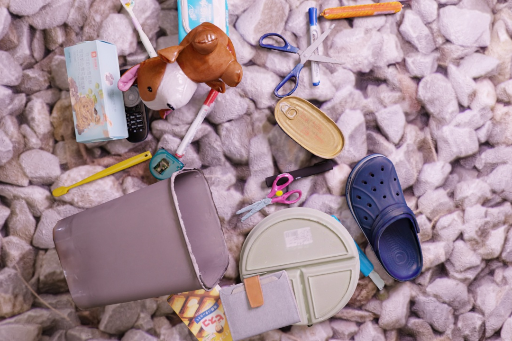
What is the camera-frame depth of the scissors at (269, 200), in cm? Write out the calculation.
Edges: (235, 214), (301, 191)
Actual size across the view: about 13.3 cm
Apparent size = sqrt((301 - 235)^2 + (214 - 191)^2) = 70 px
Focal length: about 440 px
Distance = focal length * actual size / apparent size = 440 * 13.3 / 70 = 83.6 cm
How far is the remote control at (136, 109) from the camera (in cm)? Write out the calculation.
Edges: (134, 82), (139, 142)
Actual size across the view: about 11.1 cm
Apparent size = sqrt((139 - 134)^2 + (142 - 82)^2) = 60 px
Distance = focal length * actual size / apparent size = 440 * 11.1 / 60 = 81.4 cm
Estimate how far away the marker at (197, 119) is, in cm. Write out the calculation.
Edges: (215, 90), (177, 157)
Actual size across the view: about 14.5 cm
Apparent size = sqrt((215 - 177)^2 + (157 - 90)^2) = 77 px
Distance = focal length * actual size / apparent size = 440 * 14.5 / 77 = 82.9 cm
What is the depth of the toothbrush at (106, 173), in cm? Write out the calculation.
Edges: (52, 194), (151, 153)
Actual size across the view: about 19.9 cm
Apparent size = sqrt((151 - 52)^2 + (194 - 153)^2) = 107 px
Distance = focal length * actual size / apparent size = 440 * 19.9 / 107 = 81.8 cm
